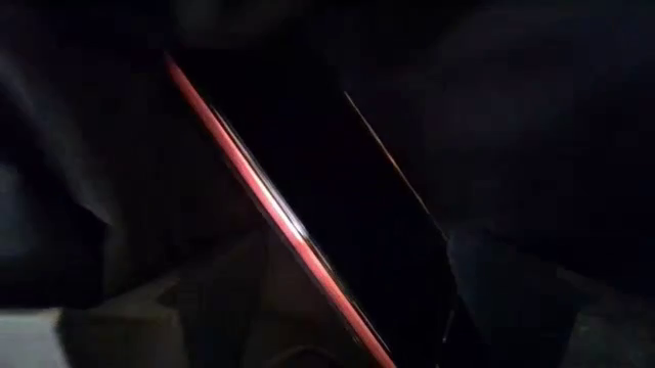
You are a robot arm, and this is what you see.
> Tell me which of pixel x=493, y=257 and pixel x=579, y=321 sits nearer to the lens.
pixel x=579, y=321
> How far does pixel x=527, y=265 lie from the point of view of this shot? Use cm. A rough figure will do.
7
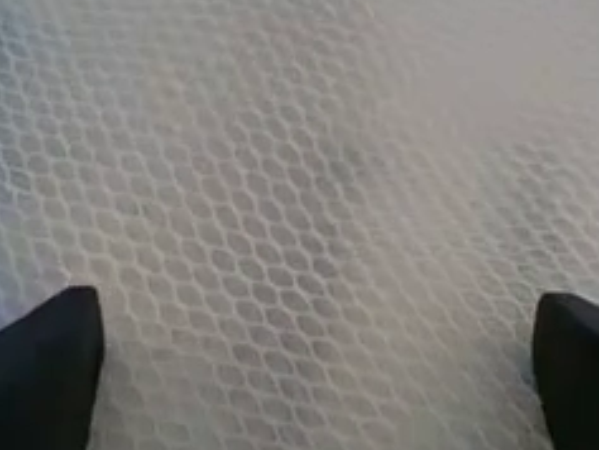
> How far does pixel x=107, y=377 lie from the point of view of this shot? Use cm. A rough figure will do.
10
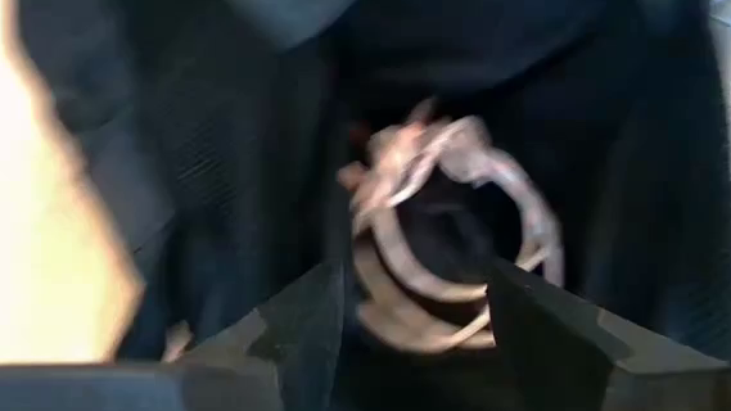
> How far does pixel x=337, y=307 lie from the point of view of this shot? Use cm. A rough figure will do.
9
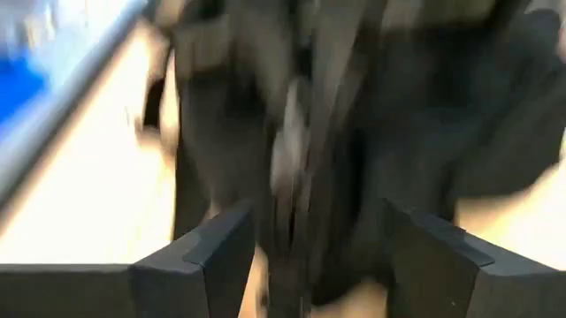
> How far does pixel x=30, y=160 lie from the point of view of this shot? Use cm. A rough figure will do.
40
